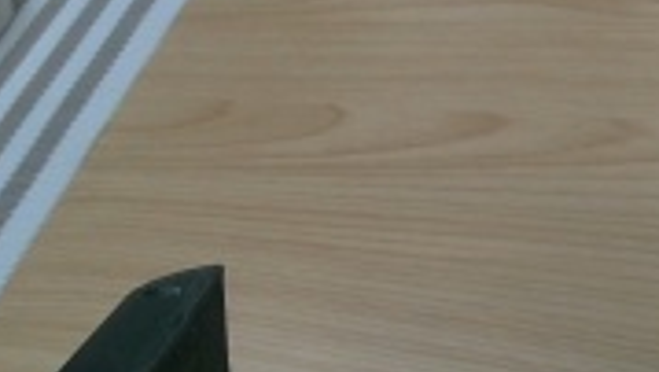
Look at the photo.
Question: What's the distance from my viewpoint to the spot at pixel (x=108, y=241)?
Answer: 24.3cm

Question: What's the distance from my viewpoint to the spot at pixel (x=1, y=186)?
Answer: 27.7cm

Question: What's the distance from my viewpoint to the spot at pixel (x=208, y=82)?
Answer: 27.9cm

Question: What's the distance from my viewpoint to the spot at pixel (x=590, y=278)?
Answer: 18.1cm

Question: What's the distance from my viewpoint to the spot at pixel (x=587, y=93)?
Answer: 22.0cm

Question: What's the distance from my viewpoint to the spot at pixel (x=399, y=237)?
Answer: 20.8cm

